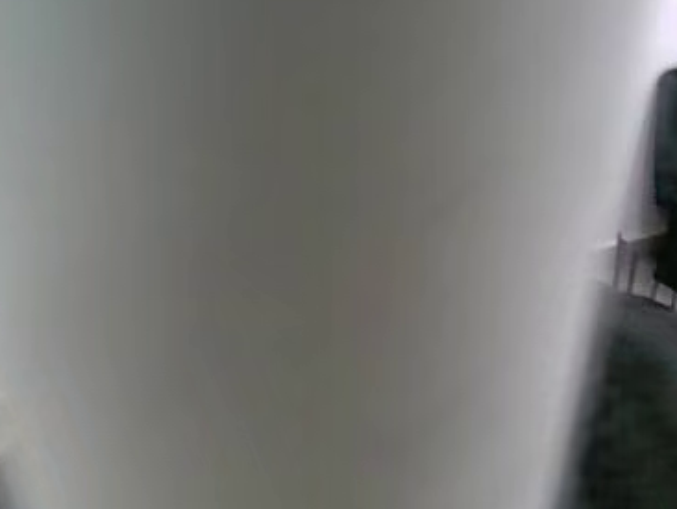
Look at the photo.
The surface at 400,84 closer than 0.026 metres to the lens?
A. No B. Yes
A.

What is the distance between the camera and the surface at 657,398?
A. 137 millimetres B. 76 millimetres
B.

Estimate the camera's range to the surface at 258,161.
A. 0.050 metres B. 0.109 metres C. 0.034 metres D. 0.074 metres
A.

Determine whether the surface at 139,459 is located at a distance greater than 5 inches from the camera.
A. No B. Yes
A.

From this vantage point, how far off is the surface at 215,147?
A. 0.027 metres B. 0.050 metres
B.

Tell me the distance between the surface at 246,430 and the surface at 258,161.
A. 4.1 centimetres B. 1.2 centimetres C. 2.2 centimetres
C.

